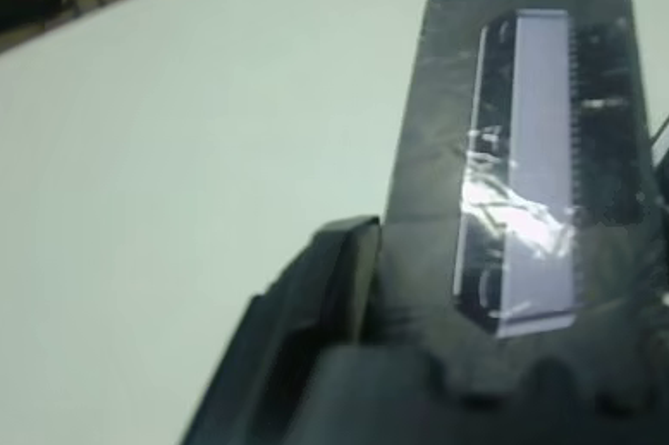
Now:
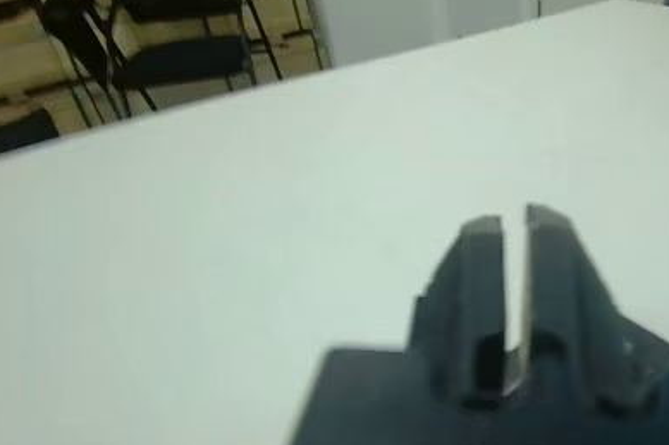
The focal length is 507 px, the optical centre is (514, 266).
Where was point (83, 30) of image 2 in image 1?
out of view
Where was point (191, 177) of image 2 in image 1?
[157, 78]
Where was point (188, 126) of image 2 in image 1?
[109, 32]
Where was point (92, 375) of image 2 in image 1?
[196, 266]
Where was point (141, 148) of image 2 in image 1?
[68, 63]
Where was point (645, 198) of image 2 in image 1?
[658, 21]
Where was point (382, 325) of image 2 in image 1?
hidden
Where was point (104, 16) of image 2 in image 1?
out of view
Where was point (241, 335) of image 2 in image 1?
[339, 199]
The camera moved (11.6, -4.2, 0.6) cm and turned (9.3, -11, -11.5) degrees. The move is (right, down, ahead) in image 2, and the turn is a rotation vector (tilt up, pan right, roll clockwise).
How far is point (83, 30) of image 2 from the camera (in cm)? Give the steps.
In image 1: out of view, so can't triangulate
Depth: about 200.7 cm
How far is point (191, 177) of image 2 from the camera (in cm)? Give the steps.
In image 1: (157, 78)
Lens distortion: small
Corrected for the turn = (157, 78) rotated by (-9.3, 11, 11.5) degrees = (329, 132)
Disparity in x = 329 - 191 = 138 px
Pixels from centre = 329 - 514 = -185 px
Depth = (focal length * move right - pixels from centre * move ahead) / disparity = (507 * 11.6 - (-185) * 0.6) / 138 = (5881.2 - (-111)) / 138 = 5992.2 / 138 = 43.4 cm
